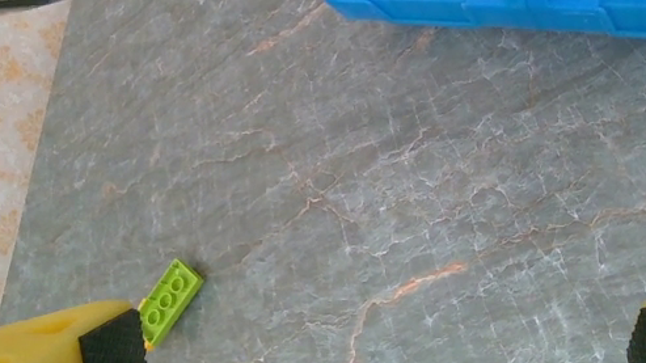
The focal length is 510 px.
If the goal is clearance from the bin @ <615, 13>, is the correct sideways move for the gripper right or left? Left.
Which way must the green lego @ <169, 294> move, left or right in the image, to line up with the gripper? Right.
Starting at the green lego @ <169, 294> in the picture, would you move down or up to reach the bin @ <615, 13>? Up.
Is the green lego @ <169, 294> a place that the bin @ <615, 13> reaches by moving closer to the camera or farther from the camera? Farther.
